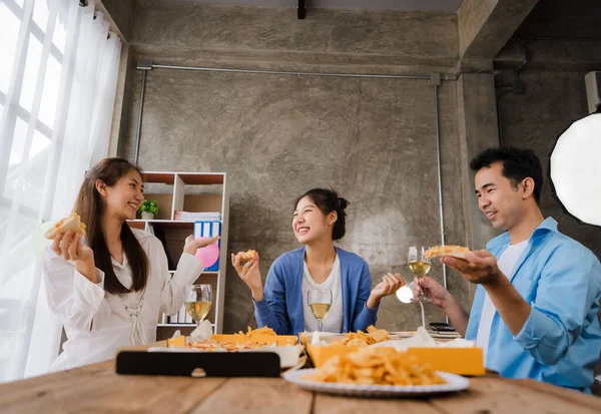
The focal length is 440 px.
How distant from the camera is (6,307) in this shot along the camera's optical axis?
9.20 ft

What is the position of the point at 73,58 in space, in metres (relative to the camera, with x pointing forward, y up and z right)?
(3.61, 1.21, -1.86)

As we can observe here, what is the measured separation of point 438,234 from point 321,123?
65.3 inches

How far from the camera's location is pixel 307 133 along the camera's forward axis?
15.2 ft

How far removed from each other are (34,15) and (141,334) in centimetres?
260

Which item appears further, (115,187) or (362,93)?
(362,93)

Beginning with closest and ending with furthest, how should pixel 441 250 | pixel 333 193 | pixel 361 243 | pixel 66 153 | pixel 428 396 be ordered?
pixel 428 396, pixel 441 250, pixel 333 193, pixel 66 153, pixel 361 243

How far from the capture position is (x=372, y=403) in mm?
623

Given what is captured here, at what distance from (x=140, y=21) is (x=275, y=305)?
3766mm

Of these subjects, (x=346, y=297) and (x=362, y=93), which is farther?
(x=362, y=93)

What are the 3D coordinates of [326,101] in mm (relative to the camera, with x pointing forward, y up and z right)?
(4723, 1127, 274)

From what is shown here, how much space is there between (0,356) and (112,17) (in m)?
3.04

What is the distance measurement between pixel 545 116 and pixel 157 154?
4.11 meters

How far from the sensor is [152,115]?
4.60 metres

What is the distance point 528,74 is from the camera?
4863mm

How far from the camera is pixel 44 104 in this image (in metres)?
3.33

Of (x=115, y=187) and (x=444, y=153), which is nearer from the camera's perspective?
(x=115, y=187)

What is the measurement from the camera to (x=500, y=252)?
1918 millimetres

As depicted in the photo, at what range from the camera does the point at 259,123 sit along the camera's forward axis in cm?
464

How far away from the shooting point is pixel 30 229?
305 centimetres

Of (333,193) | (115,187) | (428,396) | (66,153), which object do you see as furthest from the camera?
(66,153)

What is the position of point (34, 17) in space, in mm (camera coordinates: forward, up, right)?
(3184, 1368, -1921)

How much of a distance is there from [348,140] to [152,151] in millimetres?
2018
